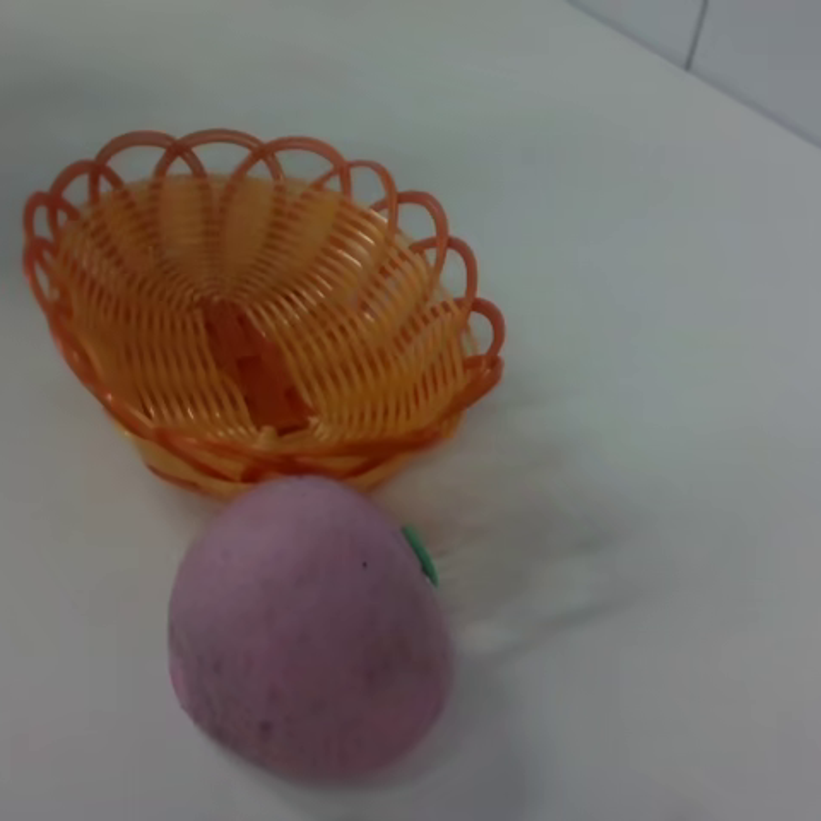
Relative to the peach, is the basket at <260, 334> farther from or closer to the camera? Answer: farther
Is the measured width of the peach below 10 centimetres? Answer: yes
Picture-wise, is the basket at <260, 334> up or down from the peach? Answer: up
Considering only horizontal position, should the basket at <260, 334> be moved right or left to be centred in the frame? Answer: right
